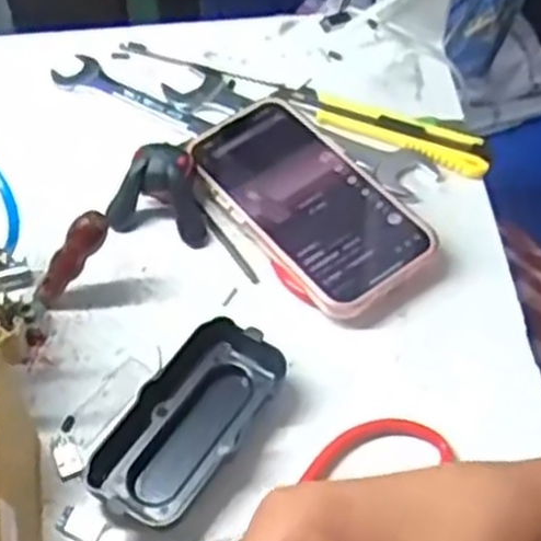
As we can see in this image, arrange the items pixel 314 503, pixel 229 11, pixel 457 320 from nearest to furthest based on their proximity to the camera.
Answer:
1. pixel 314 503
2. pixel 457 320
3. pixel 229 11

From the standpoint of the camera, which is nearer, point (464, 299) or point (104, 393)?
point (104, 393)

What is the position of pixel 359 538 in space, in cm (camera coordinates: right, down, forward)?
(2.4, 7.2, 23.4)

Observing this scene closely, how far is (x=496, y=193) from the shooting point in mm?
1034

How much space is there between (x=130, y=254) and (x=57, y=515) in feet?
0.513

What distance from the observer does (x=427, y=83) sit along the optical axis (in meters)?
0.585

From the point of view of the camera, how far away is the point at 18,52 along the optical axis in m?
0.588

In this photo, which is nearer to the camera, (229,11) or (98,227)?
(98,227)

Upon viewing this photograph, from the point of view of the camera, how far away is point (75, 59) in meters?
0.584

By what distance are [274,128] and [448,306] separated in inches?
6.08

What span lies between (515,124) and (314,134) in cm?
57.2

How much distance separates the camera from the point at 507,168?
1.026m

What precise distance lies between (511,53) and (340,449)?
26.99 inches

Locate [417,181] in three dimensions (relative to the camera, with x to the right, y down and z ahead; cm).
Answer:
(8.7, -5.2, 52.8)

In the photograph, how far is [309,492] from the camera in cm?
24.0

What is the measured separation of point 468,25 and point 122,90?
50.3cm

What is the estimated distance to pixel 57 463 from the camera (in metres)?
0.422

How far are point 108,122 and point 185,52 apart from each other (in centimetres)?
7.7

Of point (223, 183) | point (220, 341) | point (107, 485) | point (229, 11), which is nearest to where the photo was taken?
point (107, 485)

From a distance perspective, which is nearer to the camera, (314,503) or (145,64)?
(314,503)

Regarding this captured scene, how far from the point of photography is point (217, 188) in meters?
0.505

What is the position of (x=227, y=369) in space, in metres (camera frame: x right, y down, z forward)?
(-0.022, 0.051, 0.451)

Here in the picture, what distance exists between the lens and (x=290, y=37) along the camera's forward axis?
0.604 metres
